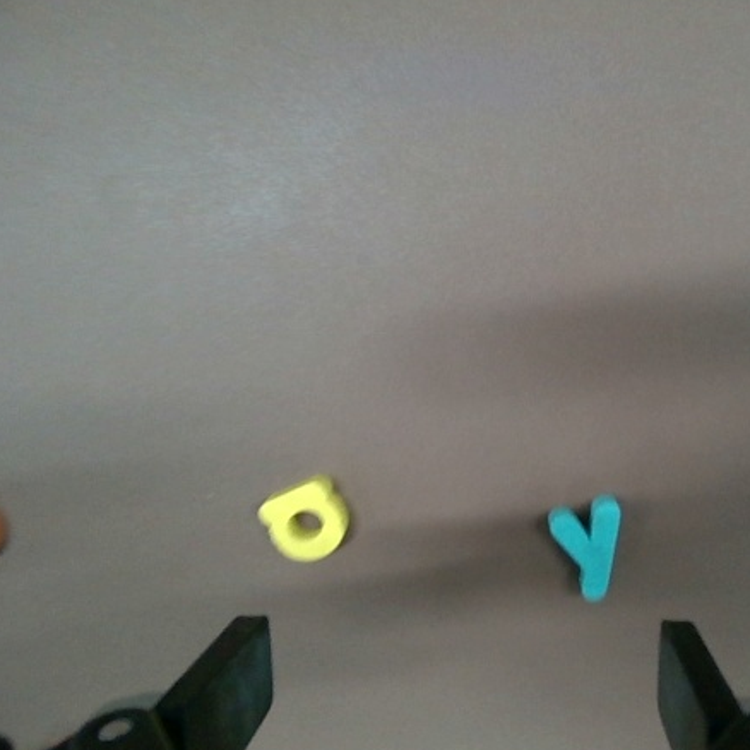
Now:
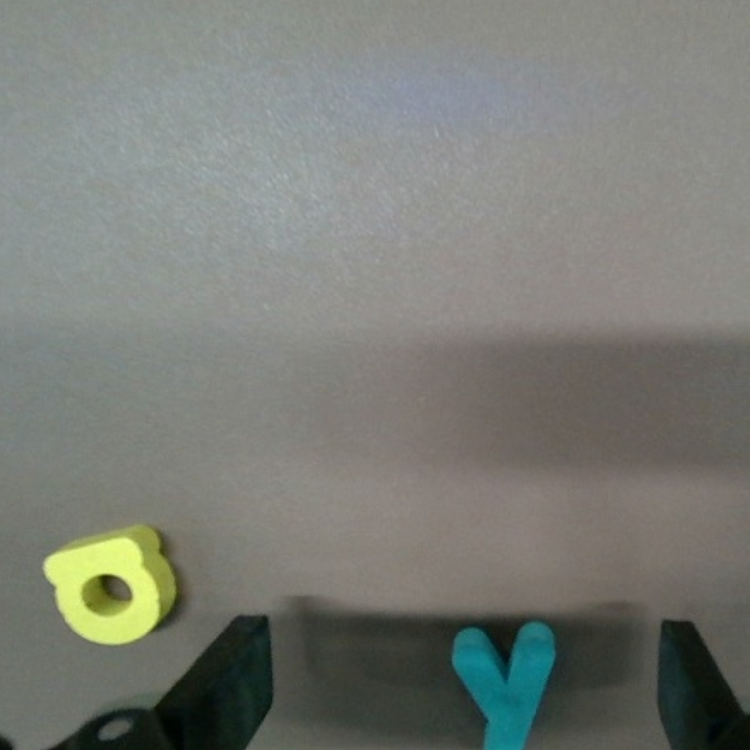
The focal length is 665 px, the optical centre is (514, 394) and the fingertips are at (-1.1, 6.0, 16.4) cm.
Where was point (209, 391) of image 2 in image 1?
[348, 369]
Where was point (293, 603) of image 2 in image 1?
[433, 510]
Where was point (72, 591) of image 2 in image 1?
[280, 528]
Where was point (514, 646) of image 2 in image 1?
[591, 514]
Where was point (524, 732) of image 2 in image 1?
[608, 570]
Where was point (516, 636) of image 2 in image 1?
[591, 507]
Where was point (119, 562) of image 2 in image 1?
[308, 502]
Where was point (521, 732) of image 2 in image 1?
[606, 571]
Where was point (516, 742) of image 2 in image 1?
[603, 578]
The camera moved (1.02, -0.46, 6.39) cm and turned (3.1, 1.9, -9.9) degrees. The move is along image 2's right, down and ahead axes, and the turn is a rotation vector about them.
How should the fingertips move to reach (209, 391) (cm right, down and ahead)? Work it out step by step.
Same point in image 1: (348, 369)
Lens distortion: small
Without the rotation = (348, 369) rotated by (-3.1, -1.9, 9.9) degrees = (329, 374)
Shift in x = 329 - 209 = 120 px
Pixels from centre = 329 - 514 = -185 px
Depth = (focal length * move right - pixels from centre * move ahead) / shift = (665 * 1.02 - (-185) * 6.39) / 120 = (678.3 - (-1182.15)) / 120 = 1860.45 / 120 = 15.5 cm
Right of the camera = (x - centre x) * depth / focal length = (209 - 514) * 15.5 / 665 = -7.1 cm
Down from the camera = (y - centre y) * depth / focal length = (391 - 394) * 15.5 / 665 = -0.1 cm
Offset = (right, down, depth) - fingertips = (-7.1, -0.1, 15.5) - (-1.1, 6.0, 16.4) = (-6.0, -6.1, -0.9) cm
Between the fingers? no
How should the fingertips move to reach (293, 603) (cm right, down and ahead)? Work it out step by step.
Same point in image 1: (433, 510)
Lens distortion: small
Without the rotation = (433, 510) rotated by (-3.1, -1.9, 9.9) degrees = (387, 530)
Shift in x = 387 - 293 = 94 px
Pixels from centre = 387 - 514 = -127 px
Depth = (focal length * move right - pixels from centre * move ahead) / shift = (665 * 1.02 - (-127) * 6.39) / 94 = (678.3 - (-811.53)) / 94 = 1489.83 / 94 = 15.8 cm
Right of the camera = (x - centre x) * depth / focal length = (293 - 514) * 15.8 / 665 = -5.3 cm
Down from the camera = (y - centre y) * depth / focal length = (603 - 394) * 15.8 / 665 = 5.0 cm
Offset = (right, down, depth) - fingertips = (-5.3, 5.0, 15.8) - (-1.1, 6.0, 16.4) = (-4.2, -1.0, -0.6) cm
Between the fingers? maybe
